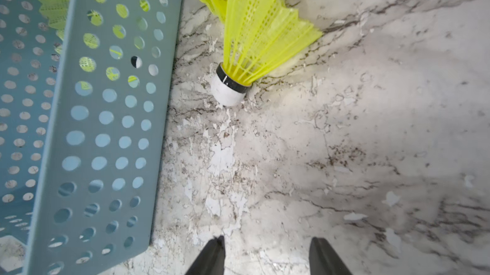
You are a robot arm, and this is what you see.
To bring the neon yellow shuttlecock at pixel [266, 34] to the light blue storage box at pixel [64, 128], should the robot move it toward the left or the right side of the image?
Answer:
Left
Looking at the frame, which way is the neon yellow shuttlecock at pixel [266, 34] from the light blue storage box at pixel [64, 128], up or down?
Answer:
Up
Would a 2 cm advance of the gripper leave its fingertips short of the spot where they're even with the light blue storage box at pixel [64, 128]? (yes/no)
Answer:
Yes
